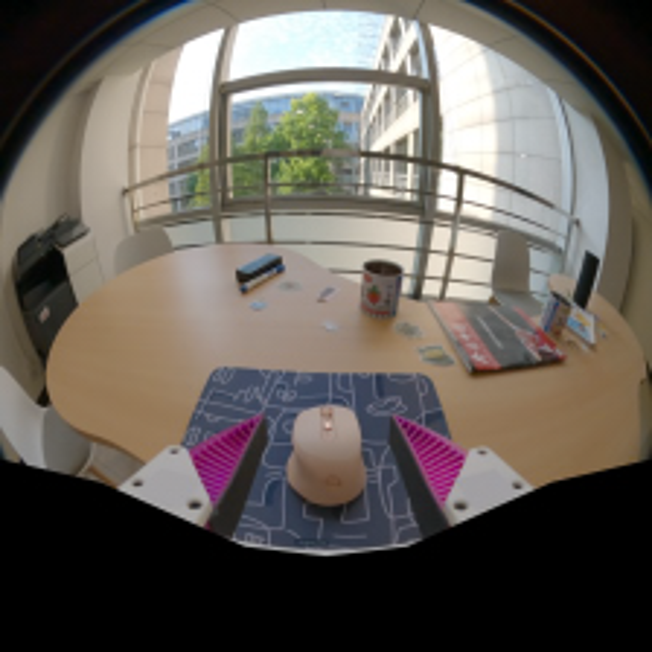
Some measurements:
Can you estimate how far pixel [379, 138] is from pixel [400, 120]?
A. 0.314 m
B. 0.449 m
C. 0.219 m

C

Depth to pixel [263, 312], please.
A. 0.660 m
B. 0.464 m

B

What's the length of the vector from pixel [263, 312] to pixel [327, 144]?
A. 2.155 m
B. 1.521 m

B

